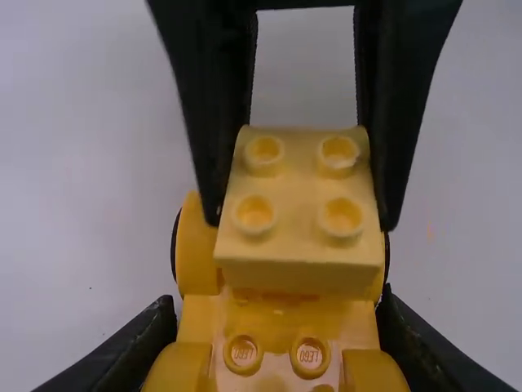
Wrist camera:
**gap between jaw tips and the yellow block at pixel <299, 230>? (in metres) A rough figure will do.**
0.04 metres

